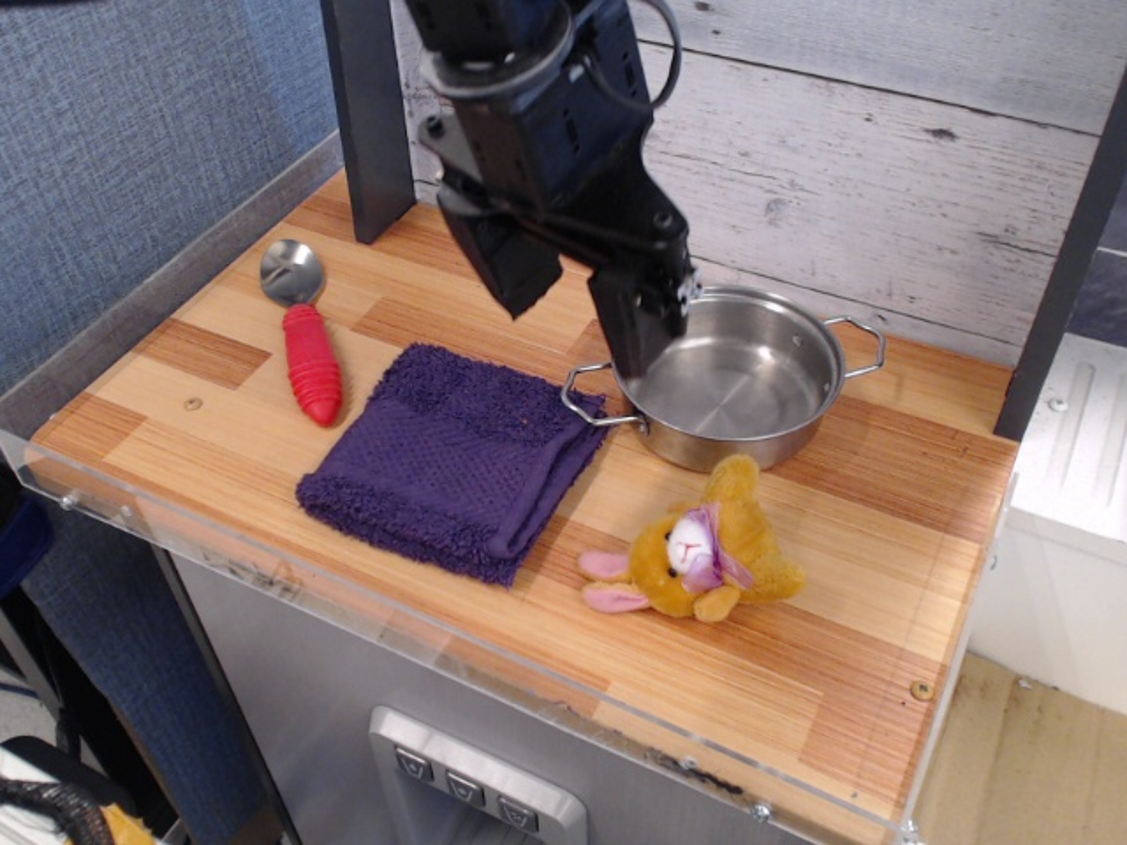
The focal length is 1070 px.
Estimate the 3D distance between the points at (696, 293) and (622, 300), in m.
0.021
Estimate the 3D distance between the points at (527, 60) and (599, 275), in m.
0.065
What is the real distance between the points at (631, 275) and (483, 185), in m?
0.053
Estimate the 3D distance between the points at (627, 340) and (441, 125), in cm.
9.1
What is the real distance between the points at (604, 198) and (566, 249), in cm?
2.8
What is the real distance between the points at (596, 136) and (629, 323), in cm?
5.2
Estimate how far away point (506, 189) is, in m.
0.300
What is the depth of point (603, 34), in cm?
27.7
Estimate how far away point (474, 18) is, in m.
0.252
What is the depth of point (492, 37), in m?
0.255
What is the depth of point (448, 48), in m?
0.263
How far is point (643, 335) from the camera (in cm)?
30.5
